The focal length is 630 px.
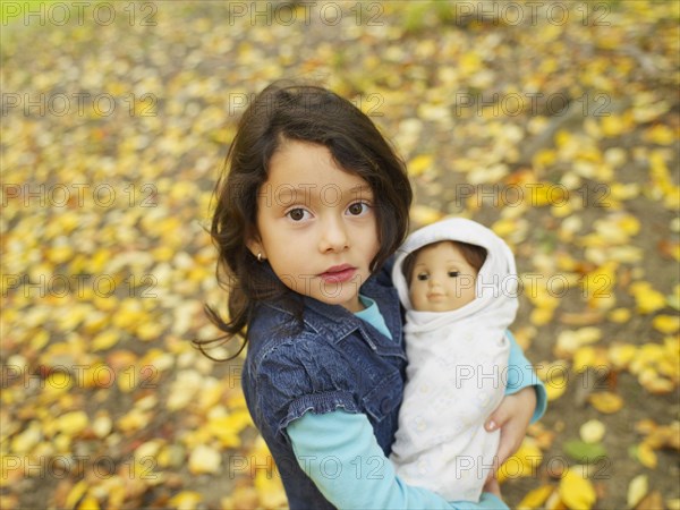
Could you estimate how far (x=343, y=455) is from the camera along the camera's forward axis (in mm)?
1137

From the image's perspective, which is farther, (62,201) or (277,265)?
(62,201)

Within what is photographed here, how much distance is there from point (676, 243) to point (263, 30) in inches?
162

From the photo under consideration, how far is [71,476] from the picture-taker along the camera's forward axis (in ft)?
8.22

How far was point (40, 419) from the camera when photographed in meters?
2.76

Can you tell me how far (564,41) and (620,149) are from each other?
1.30m

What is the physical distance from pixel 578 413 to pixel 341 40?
12.2 ft

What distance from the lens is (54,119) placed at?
17.3 ft

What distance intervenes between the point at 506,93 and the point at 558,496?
2.62 m

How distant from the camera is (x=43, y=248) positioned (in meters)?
3.90

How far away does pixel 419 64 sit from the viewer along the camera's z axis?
14.8 ft

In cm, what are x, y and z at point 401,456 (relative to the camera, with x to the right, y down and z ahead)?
(13, 44, 138)

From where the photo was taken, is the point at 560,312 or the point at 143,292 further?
the point at 143,292

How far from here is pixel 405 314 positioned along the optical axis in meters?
1.56

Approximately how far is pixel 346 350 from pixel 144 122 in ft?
13.4

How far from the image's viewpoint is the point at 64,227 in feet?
13.2

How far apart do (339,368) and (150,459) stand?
1591mm

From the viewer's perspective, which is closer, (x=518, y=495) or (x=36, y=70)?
(x=518, y=495)

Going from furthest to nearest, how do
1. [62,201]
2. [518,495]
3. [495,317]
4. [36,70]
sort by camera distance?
[36,70] > [62,201] > [518,495] > [495,317]

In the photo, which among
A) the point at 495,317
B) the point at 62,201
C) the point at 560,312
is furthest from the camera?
the point at 62,201

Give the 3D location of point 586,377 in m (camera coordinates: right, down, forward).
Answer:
(0.94, 0.47, 2.41)

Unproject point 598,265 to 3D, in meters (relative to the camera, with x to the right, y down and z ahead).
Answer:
(1.14, 0.05, 2.79)

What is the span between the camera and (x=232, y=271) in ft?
4.71
